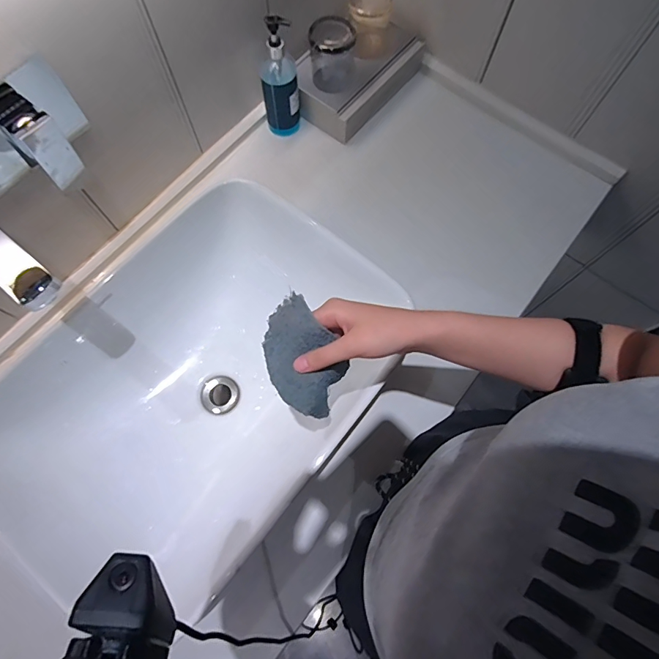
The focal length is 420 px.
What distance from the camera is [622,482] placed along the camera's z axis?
18.8 centimetres

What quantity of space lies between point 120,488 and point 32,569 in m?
0.12

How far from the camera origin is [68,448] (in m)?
0.55

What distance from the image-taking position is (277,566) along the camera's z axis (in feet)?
1.86

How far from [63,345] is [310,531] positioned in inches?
17.04

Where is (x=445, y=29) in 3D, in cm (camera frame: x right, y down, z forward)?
(21.9, -56.5, 79.3)

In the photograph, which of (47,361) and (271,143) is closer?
(47,361)

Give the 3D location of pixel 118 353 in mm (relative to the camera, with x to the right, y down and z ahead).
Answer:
(-311, 35, 622)

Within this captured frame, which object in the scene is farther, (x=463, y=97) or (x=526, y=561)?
(x=463, y=97)

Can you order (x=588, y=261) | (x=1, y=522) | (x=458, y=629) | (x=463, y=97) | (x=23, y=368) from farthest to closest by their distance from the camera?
1. (x=588, y=261)
2. (x=463, y=97)
3. (x=23, y=368)
4. (x=1, y=522)
5. (x=458, y=629)

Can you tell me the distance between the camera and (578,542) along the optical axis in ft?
0.61

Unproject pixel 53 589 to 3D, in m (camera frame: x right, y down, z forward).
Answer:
(-0.295, 0.278, 0.451)

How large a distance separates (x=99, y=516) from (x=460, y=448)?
0.45 meters

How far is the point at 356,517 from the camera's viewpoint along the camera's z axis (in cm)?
59.8

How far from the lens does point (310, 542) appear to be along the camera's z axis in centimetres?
58.0

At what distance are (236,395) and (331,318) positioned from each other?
13.84 inches

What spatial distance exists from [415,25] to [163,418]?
0.85 metres

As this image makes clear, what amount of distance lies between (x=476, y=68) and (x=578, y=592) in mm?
897

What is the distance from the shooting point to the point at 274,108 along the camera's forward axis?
752 mm

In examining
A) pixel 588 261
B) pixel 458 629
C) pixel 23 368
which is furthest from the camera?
pixel 588 261

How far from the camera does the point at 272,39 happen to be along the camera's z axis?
0.65 m

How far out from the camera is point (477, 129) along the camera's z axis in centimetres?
85.5

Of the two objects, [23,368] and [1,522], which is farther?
[23,368]
